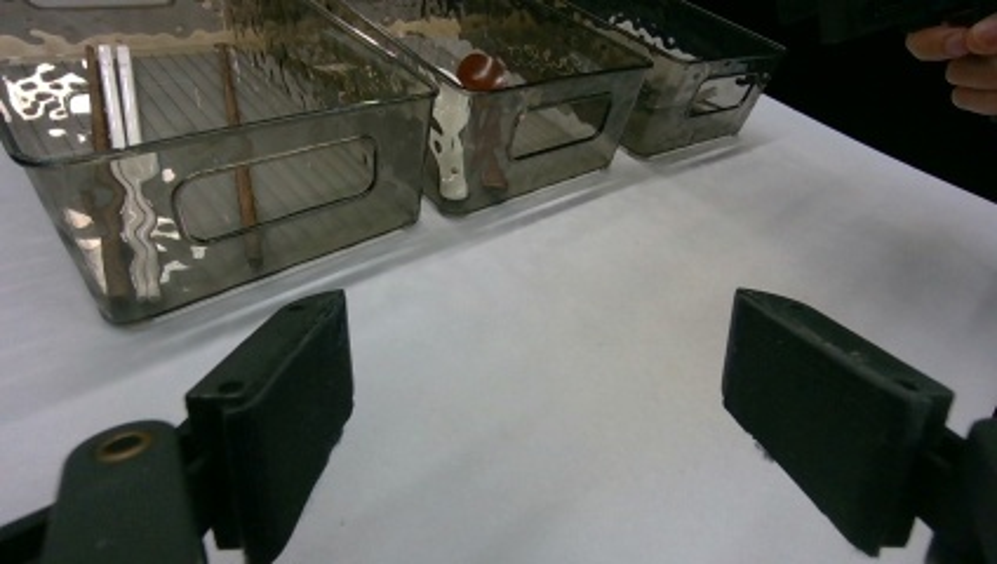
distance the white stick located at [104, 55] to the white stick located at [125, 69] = 22 mm
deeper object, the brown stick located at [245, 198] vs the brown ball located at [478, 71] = the brown ball
